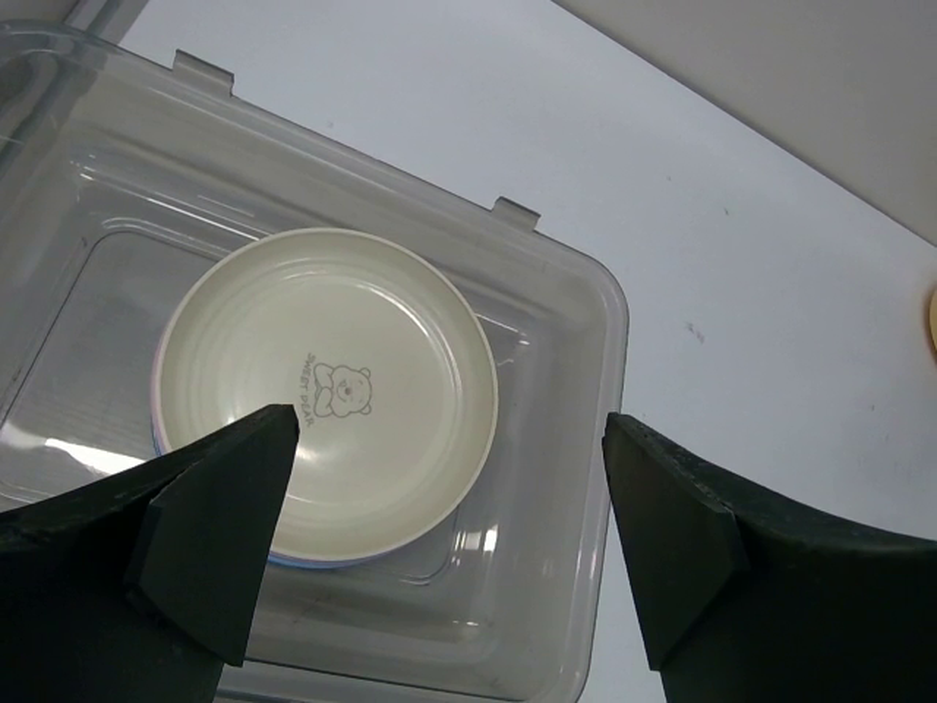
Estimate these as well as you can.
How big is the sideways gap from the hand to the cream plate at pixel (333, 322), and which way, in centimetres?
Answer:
left: 7.8 cm
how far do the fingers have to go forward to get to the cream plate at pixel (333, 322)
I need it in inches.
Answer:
6.2 in
